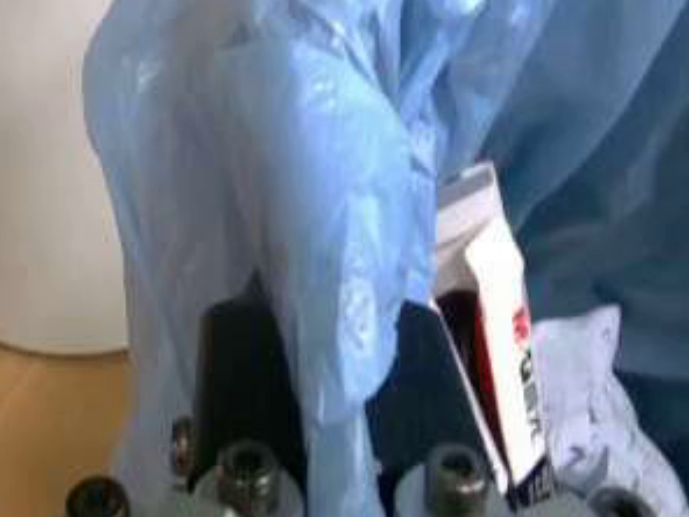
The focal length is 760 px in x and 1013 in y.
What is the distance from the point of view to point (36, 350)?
0.519 m

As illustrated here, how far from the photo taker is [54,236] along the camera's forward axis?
0.446 metres

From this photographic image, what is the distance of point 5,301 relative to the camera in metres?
0.486

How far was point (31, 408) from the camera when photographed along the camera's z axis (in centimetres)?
50.8
